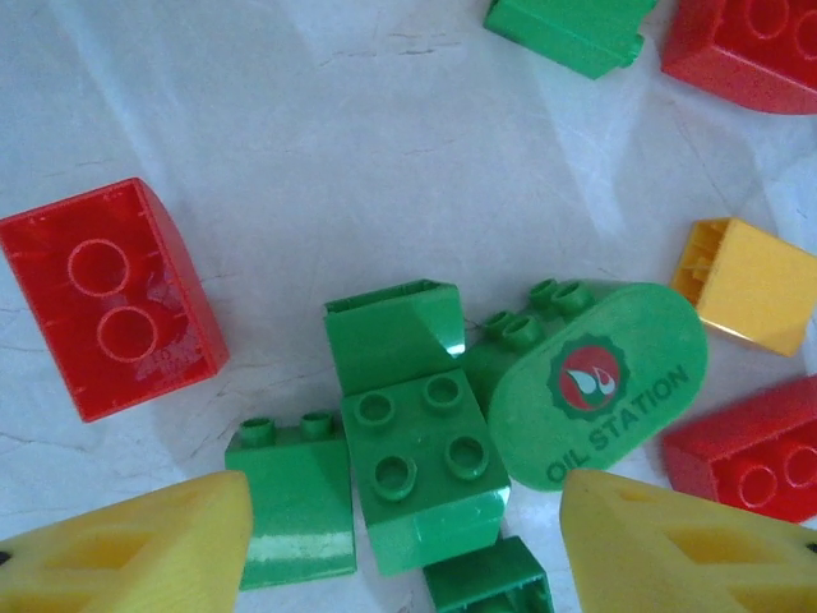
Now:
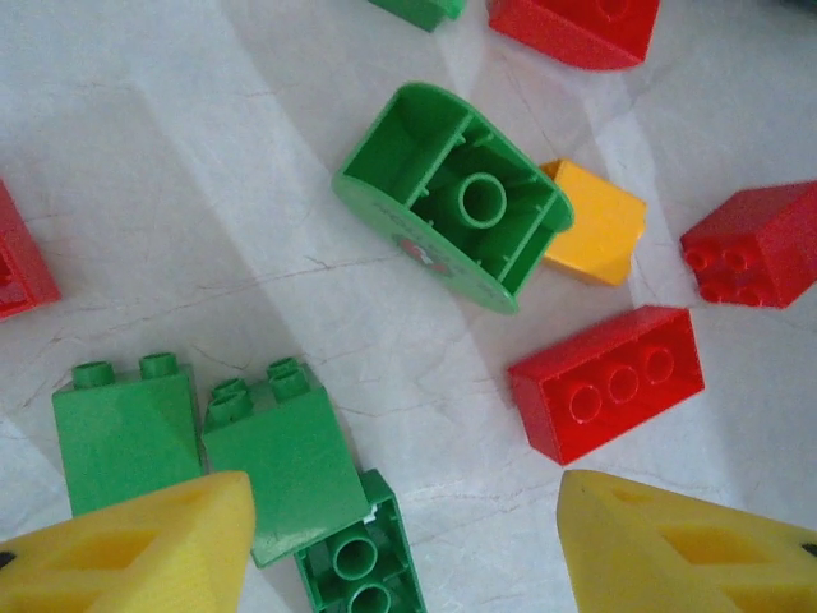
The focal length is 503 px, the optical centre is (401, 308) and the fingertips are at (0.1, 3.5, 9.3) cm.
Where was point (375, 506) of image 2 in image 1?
[523, 581]
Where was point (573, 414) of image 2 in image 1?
[743, 497]
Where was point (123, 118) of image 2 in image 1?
[290, 180]
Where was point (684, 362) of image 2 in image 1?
out of view
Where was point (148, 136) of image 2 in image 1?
[312, 197]
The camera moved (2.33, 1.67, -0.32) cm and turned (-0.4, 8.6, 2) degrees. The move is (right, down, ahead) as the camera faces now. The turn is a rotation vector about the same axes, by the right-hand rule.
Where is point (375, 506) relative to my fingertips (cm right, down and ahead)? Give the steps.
Match in image 1: (523, 581)
Lens distortion: small
Without the rotation = (523, 581) rotated by (0.4, -8.6, -2) degrees = (454, 567)
Disparity in x = 454 - 375 = 79 px
Pixels from centre = 454 - 401 = 53 px
Depth = (focal length · move right - pixels from centre · move ahead) / disparity = (503 · 2.33 - 53 · (-0.32)) / 79 = (1171.99 - (-16.96)) / 79 = 1188.95 / 79 = 15.1 cm
Right of the camera = (x - centre x) · depth / focal length = (375 - 401) · 15.1 / 503 = -0.8 cm
Down from the camera = (y - centre y) · depth / focal length = (506 - 308) · 15.1 / 503 = 5.9 cm
Offset = (right, down, depth) - fingertips = (-0.8, 5.9, 15.1) - (0.1, 3.5, 9.3) = (-0.9, 2.4, 5.8) cm
Would closing now pinch that exact spot? no
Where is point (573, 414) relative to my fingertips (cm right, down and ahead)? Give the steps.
Match in image 1: (743, 497)
Lens distortion: small
Without the rotation = (743, 497) rotated by (0.4, -8.6, -2) degrees = (647, 468)
Disparity in x = 647 - 573 = 74 px
Pixels from centre = 647 - 401 = 246 px
Depth = (focal length · move right - pixels from centre · move ahead) / disparity = (503 · 2.33 - 246 · (-0.32)) / 74 = (1171.99 - (-78.72)) / 74 = 1250.71 / 74 = 16.9 cm
Right of the camera = (x - centre x) · depth / focal length = (573 - 401) · 16.9 / 503 = 5.8 cm
Down from the camera = (y - centre y) · depth / focal length = (414 - 308) · 16.9 / 503 = 3.6 cm
Offset = (right, down, depth) - fingertips = (5.8, 3.6, 16.9) - (0.1, 3.5, 9.3) = (5.7, 0.1, 7.6) cm
Would closing now pinch that exact spot? no
